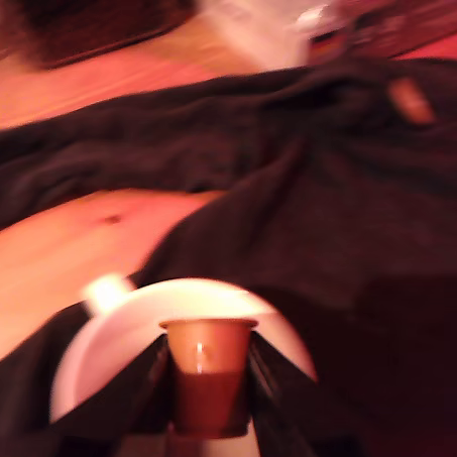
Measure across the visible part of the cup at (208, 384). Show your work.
Real span ≈ 2.7 cm
Edges: (208, 318), (208, 438)
Span in pixels = 438 - 318 = 120 px
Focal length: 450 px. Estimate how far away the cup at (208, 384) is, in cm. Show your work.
Distance = focal length · real span / span in pixels = 450 · 2.7 / 120 = 10.1 cm
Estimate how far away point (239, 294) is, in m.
0.169
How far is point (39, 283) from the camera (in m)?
0.265
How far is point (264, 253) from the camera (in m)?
0.263
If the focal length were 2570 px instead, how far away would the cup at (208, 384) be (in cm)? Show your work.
Distance = focal length · real span / span in pixels = 2570 · 2.7 / 120 = 57.8 cm
